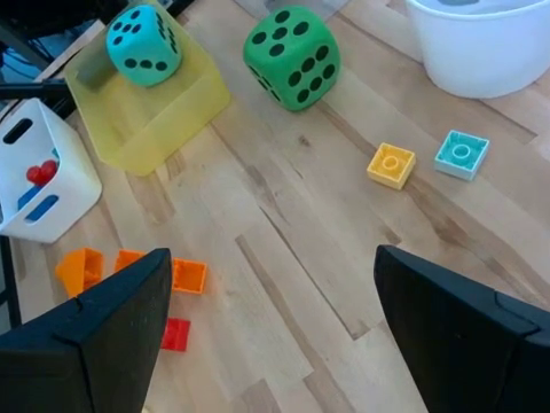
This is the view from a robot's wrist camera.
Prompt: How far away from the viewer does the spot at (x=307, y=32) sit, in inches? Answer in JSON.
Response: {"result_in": 14.7}

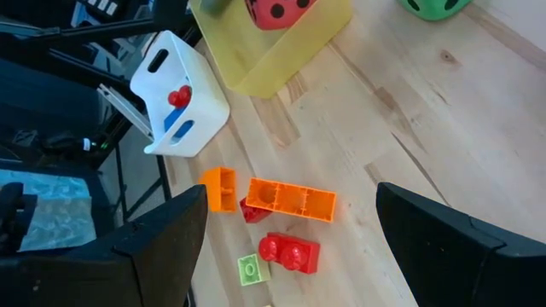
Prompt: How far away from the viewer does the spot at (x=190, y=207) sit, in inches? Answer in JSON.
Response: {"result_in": 3.4}

